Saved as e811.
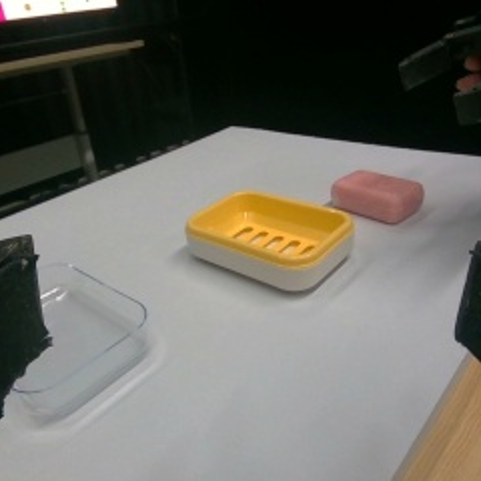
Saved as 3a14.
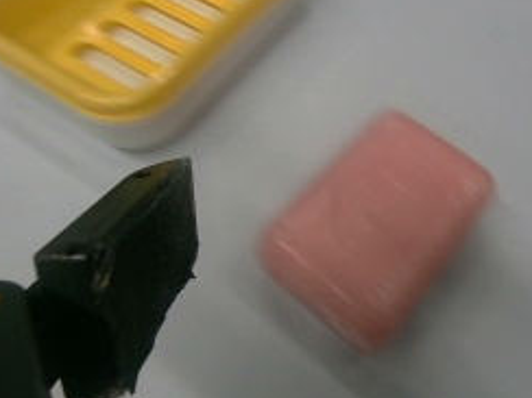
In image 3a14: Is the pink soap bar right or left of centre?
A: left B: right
B
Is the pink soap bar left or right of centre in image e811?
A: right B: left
A
